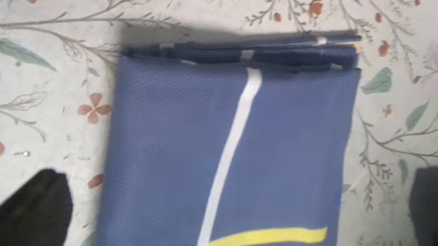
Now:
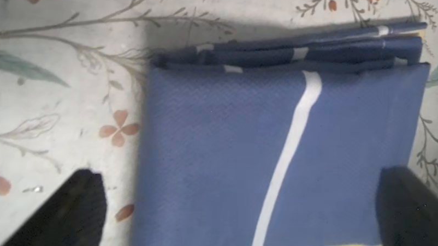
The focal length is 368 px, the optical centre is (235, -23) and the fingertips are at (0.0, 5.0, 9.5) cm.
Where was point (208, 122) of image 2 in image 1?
[164, 102]
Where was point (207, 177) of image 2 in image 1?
[163, 148]
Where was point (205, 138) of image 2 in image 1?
[162, 115]
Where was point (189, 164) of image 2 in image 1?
[148, 136]
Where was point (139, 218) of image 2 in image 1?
[107, 183]
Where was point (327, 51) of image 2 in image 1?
[271, 54]
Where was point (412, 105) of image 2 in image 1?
[346, 104]
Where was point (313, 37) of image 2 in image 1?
[259, 42]
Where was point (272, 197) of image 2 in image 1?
[222, 175]
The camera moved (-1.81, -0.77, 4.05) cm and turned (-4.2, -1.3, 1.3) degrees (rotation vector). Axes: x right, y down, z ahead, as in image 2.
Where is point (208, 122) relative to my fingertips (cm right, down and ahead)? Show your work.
Same point in image 1: (164, 102)
Lens distortion: small
Corrected for the turn = (164, 102) rotated by (4.2, 1.3, -1.3) degrees = (177, 74)
Shift in y = 74 - 122 = -48 px
Pixels from centre = 74 - (-23) = 97 px
Depth = (focal length · move down - pixels from centre · move ahead) / shift = (368 · (-0.77) - 97 · 4.05) / (-48) = (-283.36 - 392.85) / (-48) = -676.21 / (-48) = 14.1 cm
Right of the camera ≈ -1.0 cm
Down from the camera ≈ 5.2 cm
Offset = (right, down, depth) - fingertips = (-1.0, 5.2, 14.1) - (0.0, 5.0, 9.5) = (-1.0, 0.2, 4.6) cm
Between the fingers? no
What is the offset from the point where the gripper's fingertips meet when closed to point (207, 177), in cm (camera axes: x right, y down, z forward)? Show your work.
Same point in image 1: (163, 148)
Lens distortion: small
Corrected for the turn = (163, 148) rotated by (4.2, 1.3, -1.3) degrees = (177, 117)
Shift in y = 117 - 177 = -60 px
Pixels from centre = 117 - (-23) = 140 px
Depth = (focal length · move down - pixels from centre · move ahead) / shift = (368 · (-0.77) - 140 · 4.05) / (-60) = (-283.36 - 567) / (-60) = -850.36 / (-60) = 14.2 cm
Right of the camera ≈ -1.1 cm
Down from the camera ≈ 7.2 cm
Offset = (right, down, depth) - fingertips = (-1.1, 7.2, 14.2) - (0.0, 5.0, 9.5) = (-1.1, 2.2, 4.7) cm
Between the fingers? no
